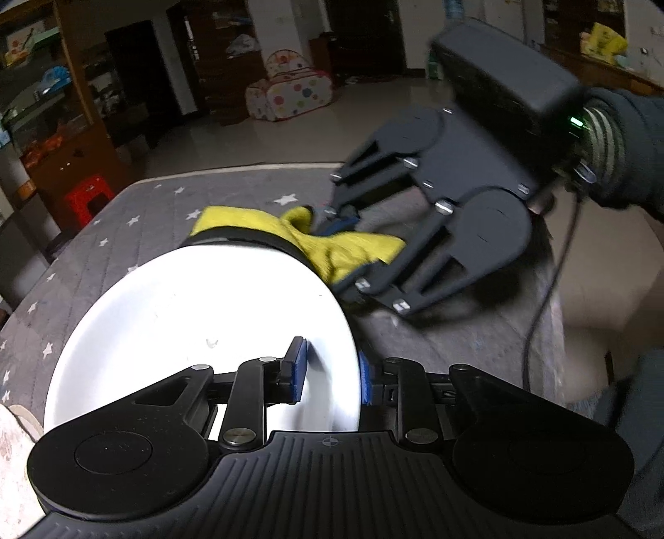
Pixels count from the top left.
Q: Which has the larger distance to the camera, the spot at (120, 263) or the spot at (130, 210)?
A: the spot at (130, 210)
Q: How far is the grey star-patterned tabletop @ (124, 231) from where the picture was taken? Measure in centimetres.
A: 37.0 cm
Q: Determine whether the spot at (109, 122) is positioned farther from the camera than the spot at (504, 284).
A: yes
Q: please estimate depth for the spot at (354, 464)
Measure in centimetres.
A: 5.4 cm
Q: camera to the spot at (357, 95) distance pls
Measure in centimetres.
A: 346.1 cm
Q: Estimate how far from the lens the spot at (216, 157) is. Measure in centimetres.
A: 259.7 cm
